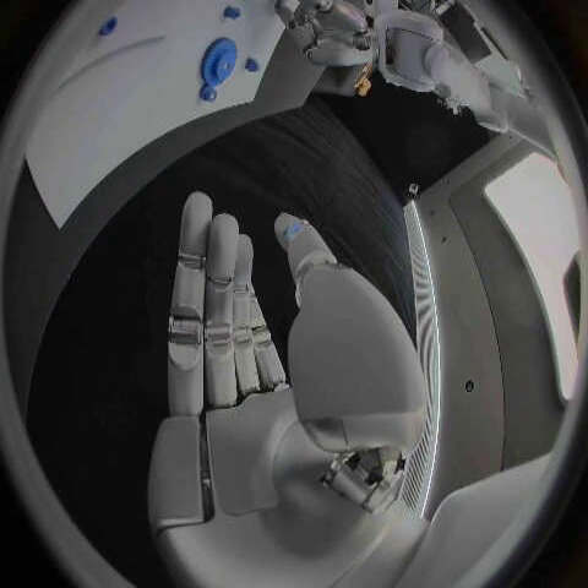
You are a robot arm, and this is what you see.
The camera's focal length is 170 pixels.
Operator: Let me know the depth of pixel (260, 249).
Robot: approx. 72.5 cm
Operator: From the camera's point of view, is pixel (401, 267) or pixel (273, 261) farther away?
Robot: pixel (401, 267)
Operator: i need the depth for pixel (246, 181)
Robot: approx. 77.0 cm
